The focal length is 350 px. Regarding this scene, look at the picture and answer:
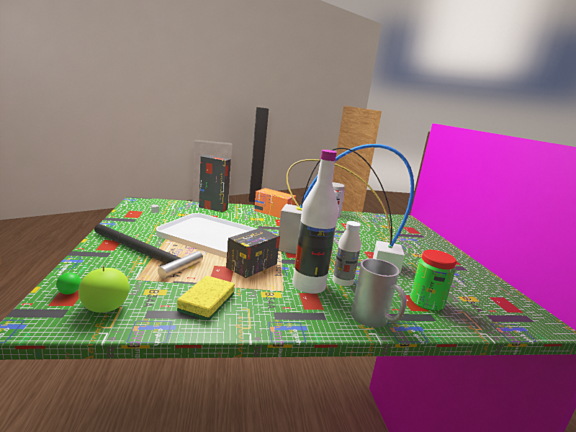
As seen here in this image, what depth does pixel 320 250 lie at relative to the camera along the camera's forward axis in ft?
2.391

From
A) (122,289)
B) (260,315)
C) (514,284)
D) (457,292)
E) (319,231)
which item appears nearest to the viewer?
(122,289)

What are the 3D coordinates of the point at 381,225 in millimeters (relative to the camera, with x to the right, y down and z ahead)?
(333, 32, 1259)

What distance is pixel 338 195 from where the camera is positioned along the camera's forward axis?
123.2 centimetres

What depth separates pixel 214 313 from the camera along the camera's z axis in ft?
2.114

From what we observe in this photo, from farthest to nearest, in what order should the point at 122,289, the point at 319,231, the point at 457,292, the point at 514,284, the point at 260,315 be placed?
the point at 514,284
the point at 457,292
the point at 319,231
the point at 260,315
the point at 122,289

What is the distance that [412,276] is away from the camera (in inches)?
35.30

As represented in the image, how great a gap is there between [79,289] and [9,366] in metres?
1.461

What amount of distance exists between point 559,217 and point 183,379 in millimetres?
1574

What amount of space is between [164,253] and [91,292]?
0.757 ft

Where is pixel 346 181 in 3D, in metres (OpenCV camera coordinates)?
(0.467, -0.272, 2.805)

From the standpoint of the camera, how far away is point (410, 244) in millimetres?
1108

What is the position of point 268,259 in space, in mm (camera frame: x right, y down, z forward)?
(-45, 103, 838)

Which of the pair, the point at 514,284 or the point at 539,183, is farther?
the point at 514,284

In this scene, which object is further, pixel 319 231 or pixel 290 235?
pixel 290 235

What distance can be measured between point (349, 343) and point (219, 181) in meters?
0.721

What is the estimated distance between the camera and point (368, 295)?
653 millimetres

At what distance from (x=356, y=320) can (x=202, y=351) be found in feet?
0.957

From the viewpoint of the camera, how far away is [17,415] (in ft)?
4.517

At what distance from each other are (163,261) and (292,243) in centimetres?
32.4

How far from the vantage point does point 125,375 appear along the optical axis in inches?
63.77

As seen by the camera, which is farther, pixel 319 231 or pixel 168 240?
pixel 168 240

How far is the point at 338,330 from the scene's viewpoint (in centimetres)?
64.9
